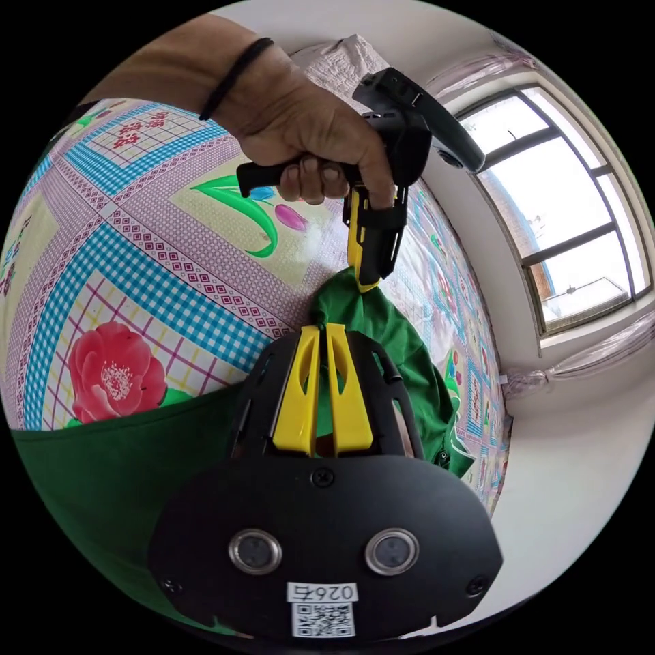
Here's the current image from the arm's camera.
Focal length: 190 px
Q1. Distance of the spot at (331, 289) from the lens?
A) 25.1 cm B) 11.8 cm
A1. A

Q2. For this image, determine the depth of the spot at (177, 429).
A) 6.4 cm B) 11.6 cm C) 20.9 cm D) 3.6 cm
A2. B

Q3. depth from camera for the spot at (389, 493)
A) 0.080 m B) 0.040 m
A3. B

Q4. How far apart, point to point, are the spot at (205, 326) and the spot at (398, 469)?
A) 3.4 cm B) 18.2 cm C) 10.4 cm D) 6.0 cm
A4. B

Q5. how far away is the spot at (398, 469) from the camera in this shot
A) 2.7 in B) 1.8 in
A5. B

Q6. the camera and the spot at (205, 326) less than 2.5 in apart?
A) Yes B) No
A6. B

